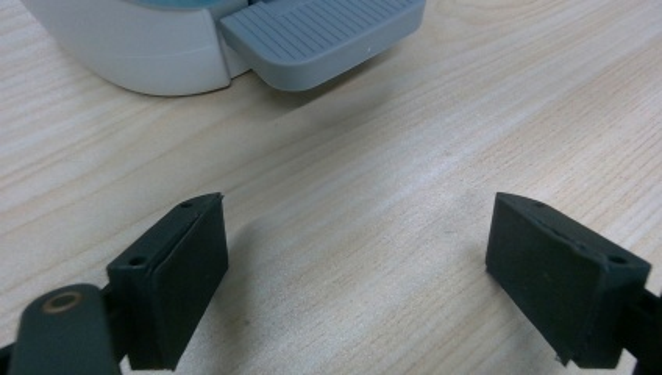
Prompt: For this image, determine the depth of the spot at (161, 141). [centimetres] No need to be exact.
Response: It's roughly 13cm from the lens.

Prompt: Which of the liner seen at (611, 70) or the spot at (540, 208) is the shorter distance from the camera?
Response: I don't see the liner anywhere in the frame.

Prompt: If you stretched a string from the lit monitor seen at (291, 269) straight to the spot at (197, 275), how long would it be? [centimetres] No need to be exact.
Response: I don't see a lit monitor.

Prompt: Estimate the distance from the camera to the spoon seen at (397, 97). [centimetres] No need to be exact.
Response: I can't tell, because I don't see any spoon.

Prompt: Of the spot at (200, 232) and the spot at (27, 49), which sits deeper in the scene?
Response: The spot at (27, 49) sits farther back.

